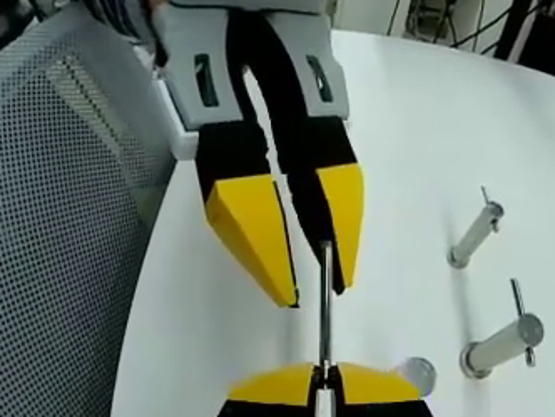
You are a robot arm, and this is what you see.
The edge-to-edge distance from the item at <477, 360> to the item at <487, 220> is 6 centimeters.
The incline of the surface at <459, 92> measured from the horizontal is 0°.
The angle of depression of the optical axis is 52°.
